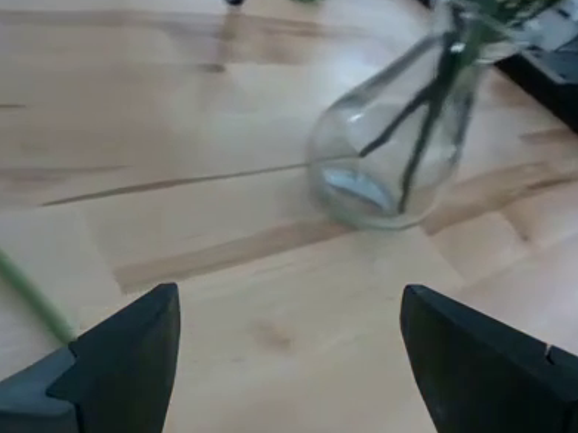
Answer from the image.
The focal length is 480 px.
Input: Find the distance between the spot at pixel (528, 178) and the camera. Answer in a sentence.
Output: It's 360mm away.
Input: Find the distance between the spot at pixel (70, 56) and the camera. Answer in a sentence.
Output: It's 228mm away.
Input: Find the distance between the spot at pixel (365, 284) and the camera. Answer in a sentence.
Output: It's 213mm away.
